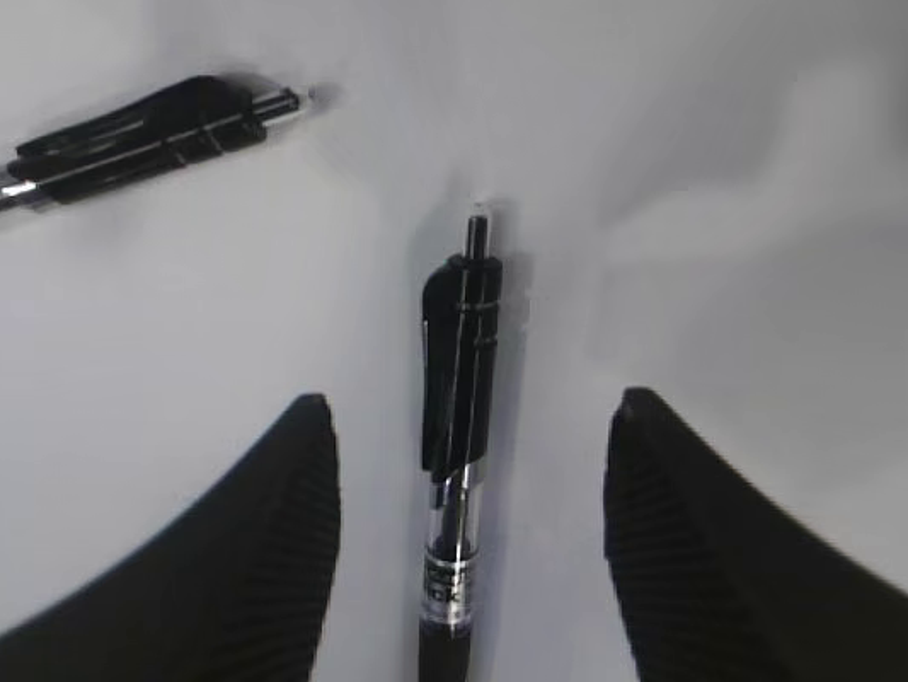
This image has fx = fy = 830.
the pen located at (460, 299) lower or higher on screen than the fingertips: Higher.
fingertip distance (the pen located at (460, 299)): 5 centimetres.
